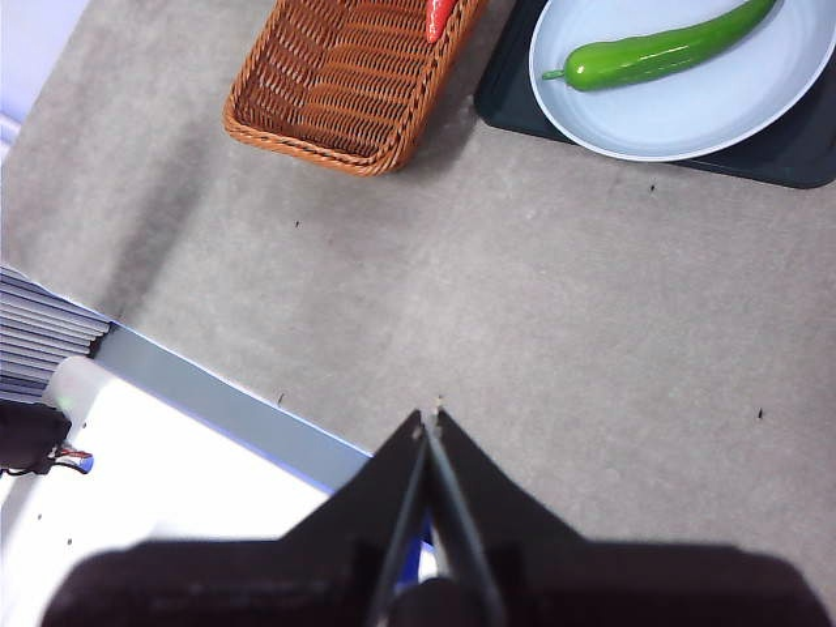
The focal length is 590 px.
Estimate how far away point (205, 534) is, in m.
0.50
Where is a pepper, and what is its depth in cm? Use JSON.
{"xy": [660, 54], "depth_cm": 40.6}
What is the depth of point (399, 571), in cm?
8.9
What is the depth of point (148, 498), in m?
0.53
